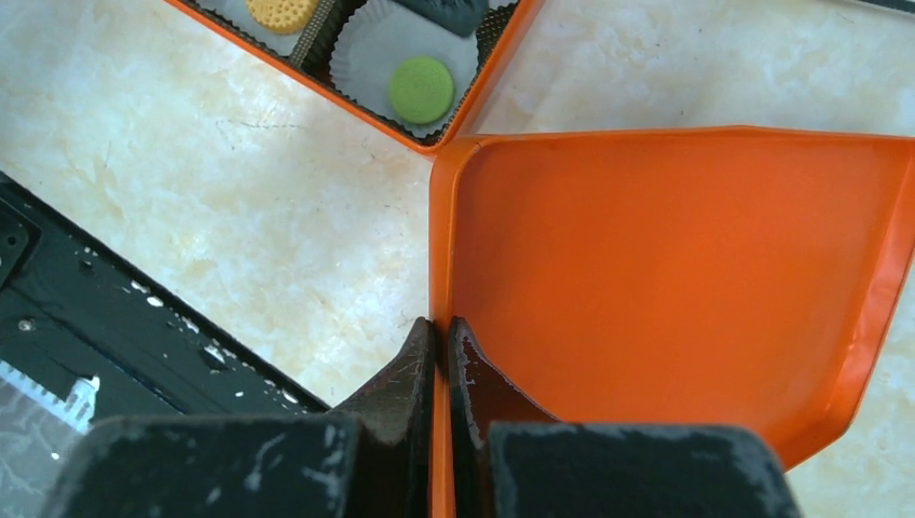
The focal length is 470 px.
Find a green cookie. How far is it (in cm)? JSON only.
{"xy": [421, 86], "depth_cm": 31.0}
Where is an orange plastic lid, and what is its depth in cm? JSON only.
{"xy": [668, 267], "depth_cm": 18.5}
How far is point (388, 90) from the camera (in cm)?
31.2
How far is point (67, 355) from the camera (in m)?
0.355
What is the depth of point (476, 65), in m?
0.315
